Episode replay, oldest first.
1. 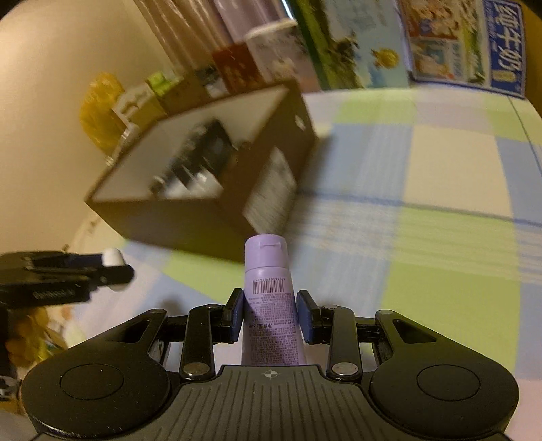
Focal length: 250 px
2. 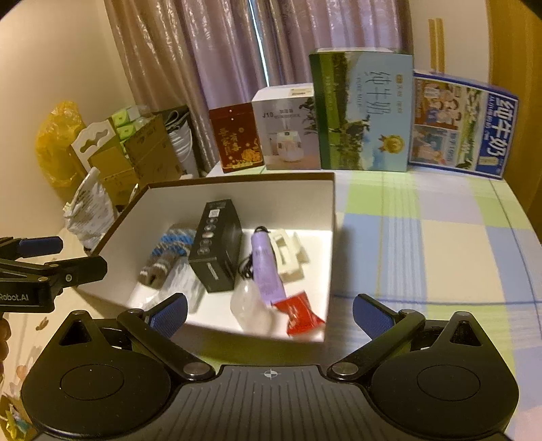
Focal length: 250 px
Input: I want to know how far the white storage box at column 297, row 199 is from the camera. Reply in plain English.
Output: Close to 0.394 meters.
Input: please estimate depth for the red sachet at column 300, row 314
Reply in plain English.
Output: 0.301 meters from the camera.
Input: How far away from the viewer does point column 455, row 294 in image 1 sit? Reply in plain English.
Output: About 0.187 meters from the camera.
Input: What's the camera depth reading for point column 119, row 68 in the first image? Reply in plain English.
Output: Depth: 1.280 meters.
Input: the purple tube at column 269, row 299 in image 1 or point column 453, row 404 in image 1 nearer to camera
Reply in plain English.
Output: Point column 453, row 404 in image 1 is closer to the camera.
